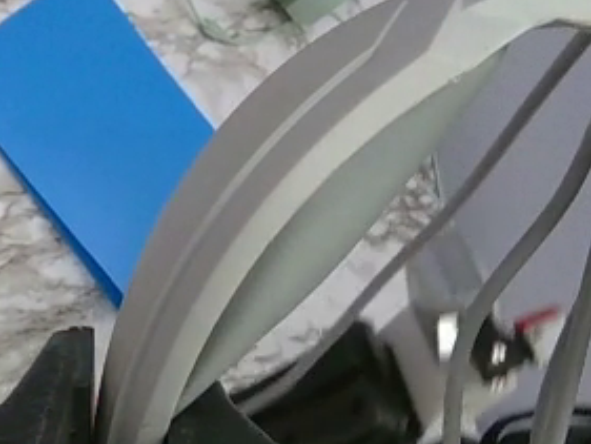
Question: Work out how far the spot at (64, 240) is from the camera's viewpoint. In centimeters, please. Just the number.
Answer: 56.4

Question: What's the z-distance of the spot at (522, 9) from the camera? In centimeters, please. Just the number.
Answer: 11.1

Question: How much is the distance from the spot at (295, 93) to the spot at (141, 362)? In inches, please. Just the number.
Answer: 1.6

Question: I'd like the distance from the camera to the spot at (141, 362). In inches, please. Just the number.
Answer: 3.9

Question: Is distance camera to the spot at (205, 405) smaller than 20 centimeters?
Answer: yes

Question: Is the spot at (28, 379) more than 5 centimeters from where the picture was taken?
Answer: yes

